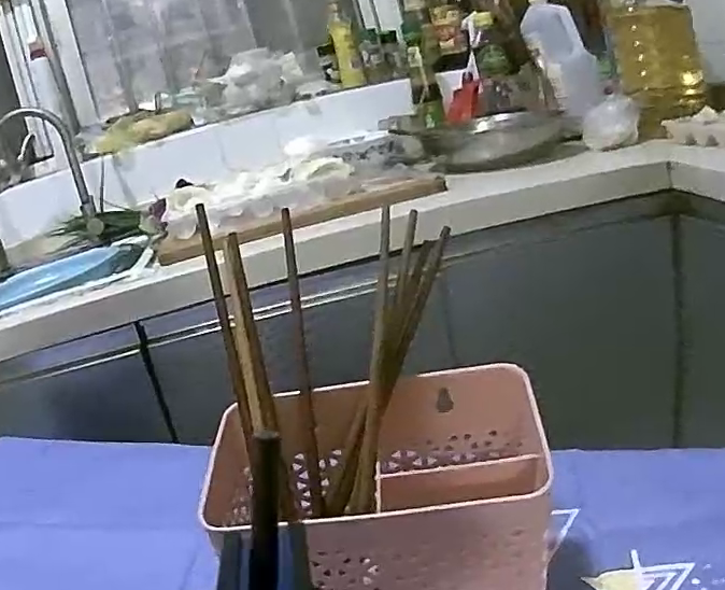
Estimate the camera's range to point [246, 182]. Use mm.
933 mm.
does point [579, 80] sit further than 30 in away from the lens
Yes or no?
Yes.
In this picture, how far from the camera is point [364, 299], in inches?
32.2 in.
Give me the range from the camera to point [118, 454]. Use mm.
597 mm.
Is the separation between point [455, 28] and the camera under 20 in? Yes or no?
No.
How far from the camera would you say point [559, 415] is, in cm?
92.7 cm.
